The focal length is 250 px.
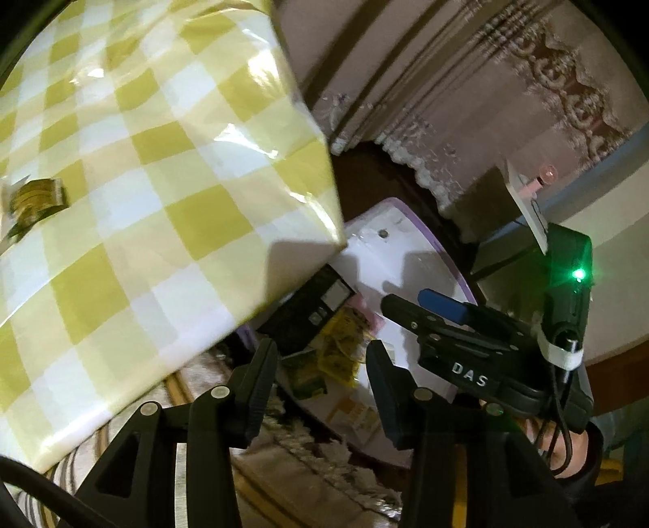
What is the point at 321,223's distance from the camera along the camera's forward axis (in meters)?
0.229

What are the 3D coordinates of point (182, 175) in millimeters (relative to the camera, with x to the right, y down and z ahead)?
(-119, -90, 179)

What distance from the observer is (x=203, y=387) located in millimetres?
132

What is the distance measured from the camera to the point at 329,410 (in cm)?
29.8

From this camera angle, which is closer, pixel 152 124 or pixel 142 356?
pixel 142 356

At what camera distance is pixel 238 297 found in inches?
6.71

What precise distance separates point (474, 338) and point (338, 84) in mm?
926

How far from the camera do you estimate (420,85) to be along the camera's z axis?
3.163ft

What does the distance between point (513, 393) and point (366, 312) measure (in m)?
0.283

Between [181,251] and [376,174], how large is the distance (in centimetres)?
151.3

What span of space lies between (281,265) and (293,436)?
0.127 meters

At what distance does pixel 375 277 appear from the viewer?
43.4 centimetres

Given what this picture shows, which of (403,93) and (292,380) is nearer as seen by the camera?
(292,380)

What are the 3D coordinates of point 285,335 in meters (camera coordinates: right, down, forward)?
(-0.043, 0.068, 0.301)

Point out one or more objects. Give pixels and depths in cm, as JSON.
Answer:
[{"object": "patterned rug", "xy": [308, 443], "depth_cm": 14.5}, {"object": "yellow packet", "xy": [341, 353], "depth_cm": 32.9}]

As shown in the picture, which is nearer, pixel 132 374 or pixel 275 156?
pixel 132 374

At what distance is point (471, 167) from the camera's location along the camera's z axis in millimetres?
1175

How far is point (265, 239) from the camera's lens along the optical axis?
0.644 ft
